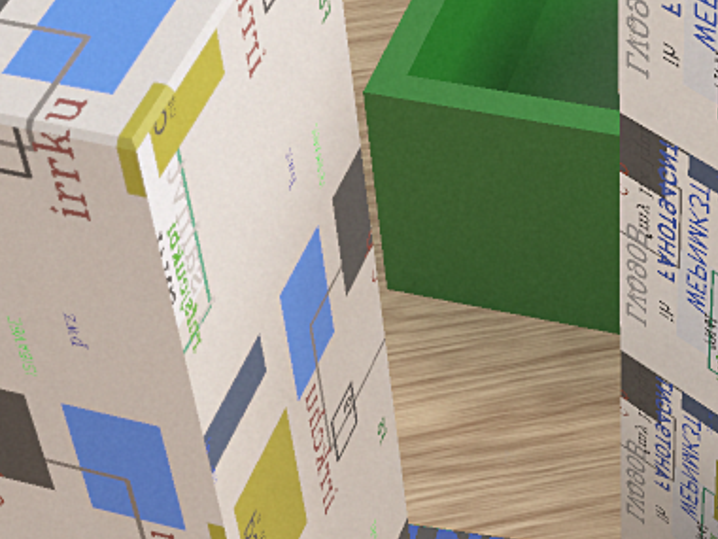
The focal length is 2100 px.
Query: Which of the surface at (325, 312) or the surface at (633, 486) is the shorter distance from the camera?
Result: The closer one is the surface at (325, 312).
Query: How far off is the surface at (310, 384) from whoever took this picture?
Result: Roughly 0.282 m.
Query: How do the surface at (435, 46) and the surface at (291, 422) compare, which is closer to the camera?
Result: the surface at (291, 422)
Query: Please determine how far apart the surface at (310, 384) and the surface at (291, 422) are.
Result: Straight line: 0.007 m.
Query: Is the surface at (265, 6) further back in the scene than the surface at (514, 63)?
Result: Nope
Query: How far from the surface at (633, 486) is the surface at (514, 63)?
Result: 0.202 m
